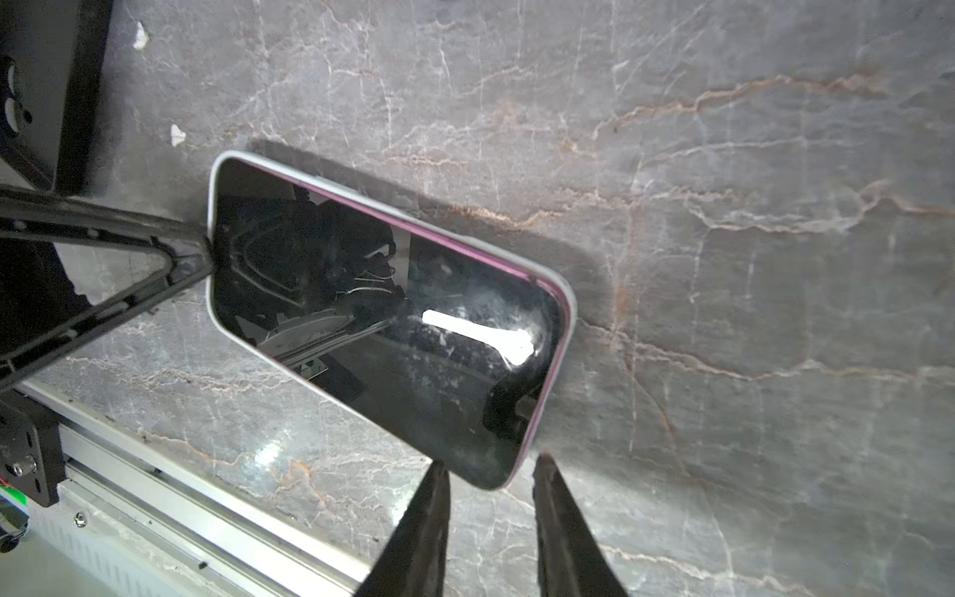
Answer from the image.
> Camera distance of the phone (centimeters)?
11.9 centimeters.
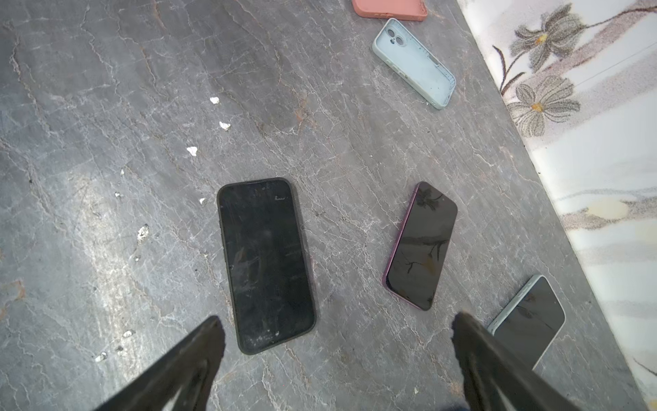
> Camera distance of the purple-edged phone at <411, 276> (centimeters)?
28.2 centimeters.
